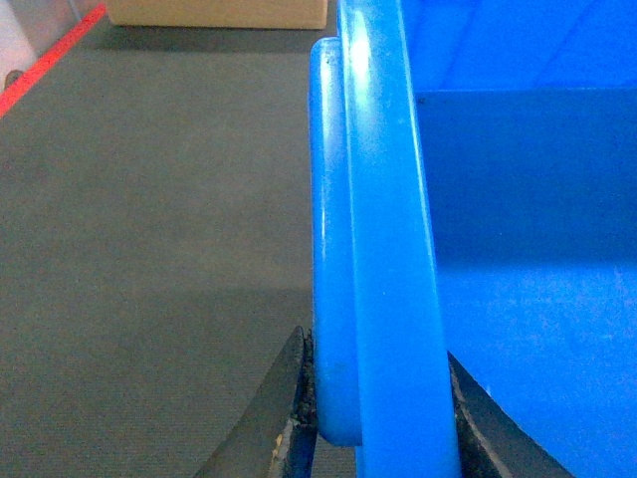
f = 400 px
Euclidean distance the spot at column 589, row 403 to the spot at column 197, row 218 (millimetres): 416
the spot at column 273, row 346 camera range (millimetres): 392
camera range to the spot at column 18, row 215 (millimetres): 506
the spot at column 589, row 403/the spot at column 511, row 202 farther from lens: spot at column 511, row 202
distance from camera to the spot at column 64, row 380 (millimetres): 349
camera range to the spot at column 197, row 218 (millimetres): 484
